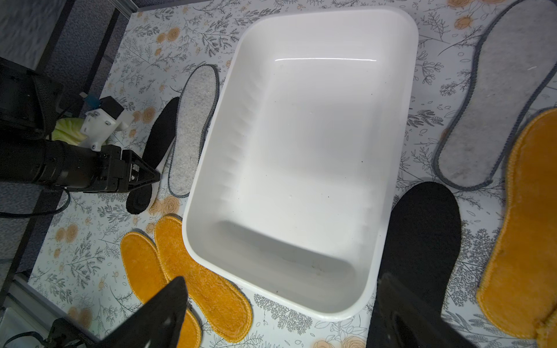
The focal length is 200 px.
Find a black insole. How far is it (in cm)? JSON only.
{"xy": [422, 243], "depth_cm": 23.6}
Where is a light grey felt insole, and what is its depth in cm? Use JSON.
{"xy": [200, 93], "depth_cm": 41.1}
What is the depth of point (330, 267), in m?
0.263
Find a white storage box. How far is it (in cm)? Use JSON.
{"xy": [289, 204], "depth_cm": 29.7}
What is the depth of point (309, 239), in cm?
27.9
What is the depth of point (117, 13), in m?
0.585
